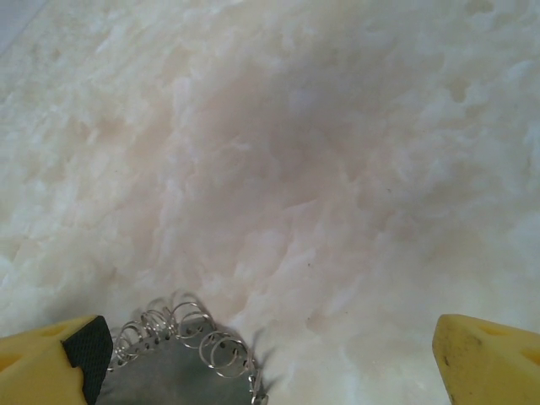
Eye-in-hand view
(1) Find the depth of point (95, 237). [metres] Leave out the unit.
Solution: 0.278
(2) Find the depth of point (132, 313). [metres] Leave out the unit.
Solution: 0.246
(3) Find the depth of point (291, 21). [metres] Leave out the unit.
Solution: 0.230
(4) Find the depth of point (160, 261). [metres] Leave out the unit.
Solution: 0.243
